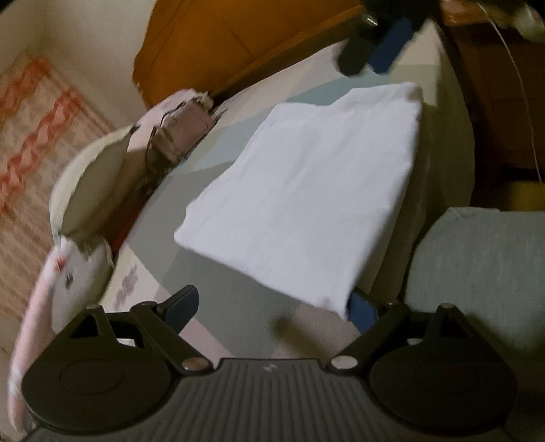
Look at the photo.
point x=169, y=184 distance from lens:
66.8 cm
point x=262, y=187 depth:
24.8 cm
depth reading for point x=419, y=347:
6.1 cm
farther object (point x=208, y=68 | point x=123, y=236):
Point x=208, y=68
point x=423, y=407 vs point x=268, y=186 closest:
Point x=423, y=407
point x=423, y=407 → point x=262, y=187 length:
22.9 cm
